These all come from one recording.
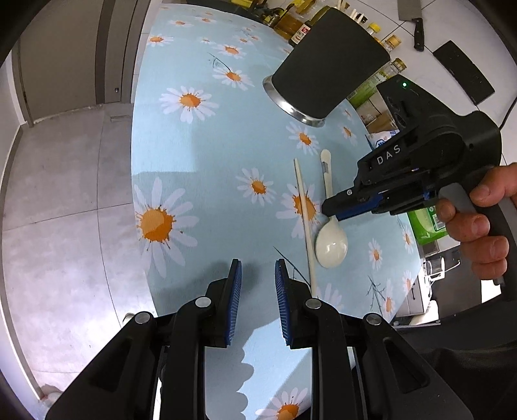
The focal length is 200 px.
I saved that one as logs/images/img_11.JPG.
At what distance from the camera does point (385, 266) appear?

Approx. 23.7cm.

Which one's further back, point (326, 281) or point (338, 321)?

Point (326, 281).

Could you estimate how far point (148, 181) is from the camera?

Approx. 12.6cm.

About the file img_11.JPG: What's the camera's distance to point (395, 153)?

Approx. 10.5cm.

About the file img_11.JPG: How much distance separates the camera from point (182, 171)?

Approx. 14.2cm.

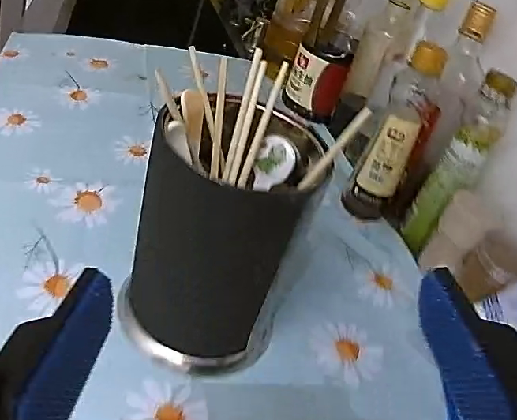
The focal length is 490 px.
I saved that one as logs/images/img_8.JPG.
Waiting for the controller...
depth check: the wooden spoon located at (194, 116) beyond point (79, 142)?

Nope.

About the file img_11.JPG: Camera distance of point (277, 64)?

Approx. 31.6cm.

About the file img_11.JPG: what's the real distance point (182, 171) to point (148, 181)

Approx. 2.8cm.

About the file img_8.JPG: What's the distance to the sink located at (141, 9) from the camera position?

Approx. 106.4cm.

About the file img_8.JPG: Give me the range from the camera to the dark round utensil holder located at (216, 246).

Approx. 26.2cm.

